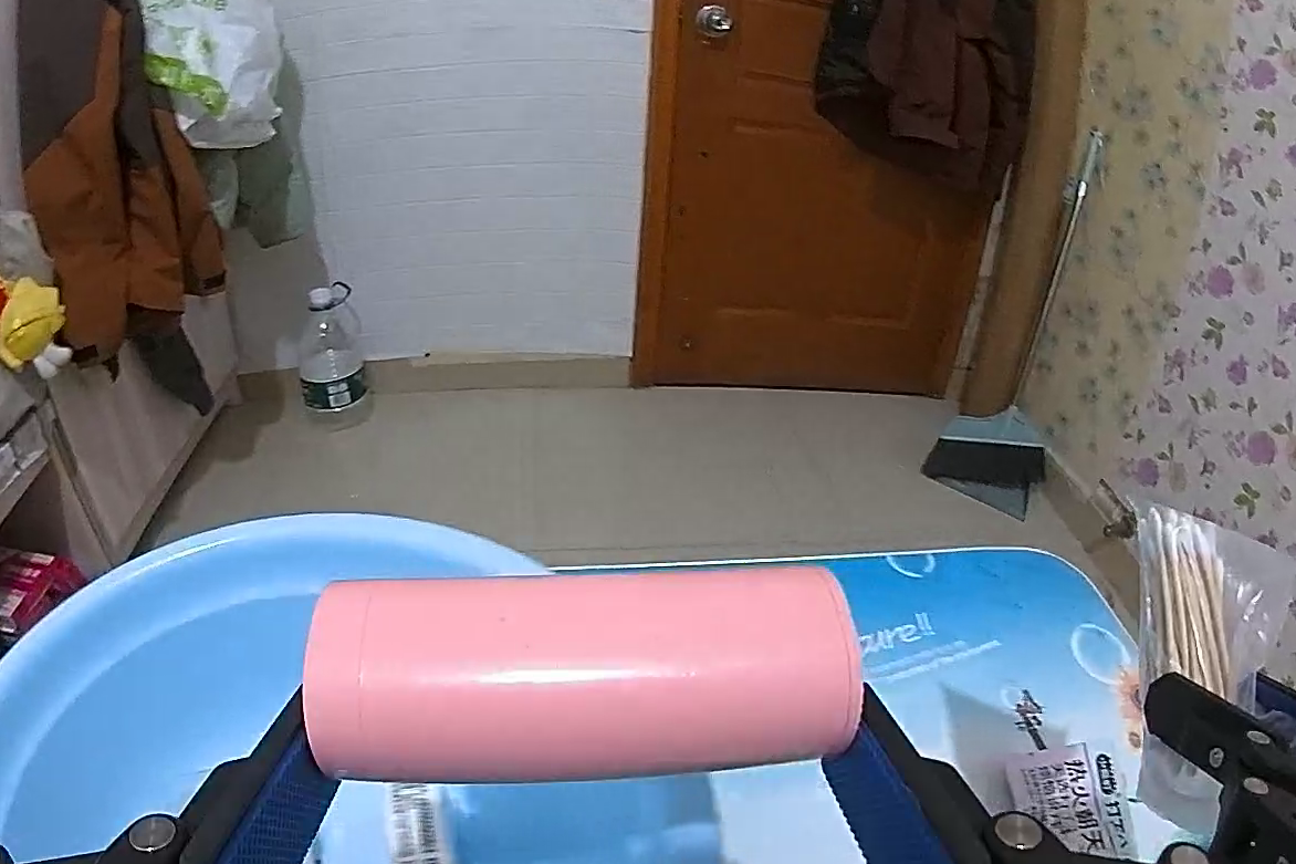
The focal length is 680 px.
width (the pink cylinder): 1.2 inches.
